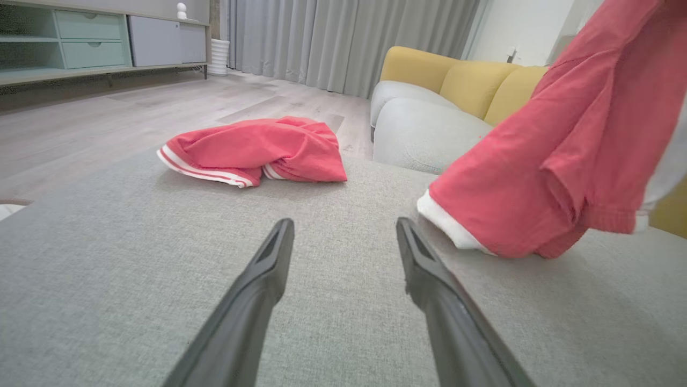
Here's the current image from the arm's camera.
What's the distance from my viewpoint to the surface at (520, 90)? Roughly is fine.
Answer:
126 cm
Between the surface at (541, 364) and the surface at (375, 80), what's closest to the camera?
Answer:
the surface at (541, 364)
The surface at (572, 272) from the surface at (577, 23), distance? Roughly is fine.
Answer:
193 cm
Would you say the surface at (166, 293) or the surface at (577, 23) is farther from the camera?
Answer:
the surface at (577, 23)
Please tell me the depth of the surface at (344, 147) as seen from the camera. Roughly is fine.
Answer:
165 cm
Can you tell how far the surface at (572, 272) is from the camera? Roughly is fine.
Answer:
27 cm
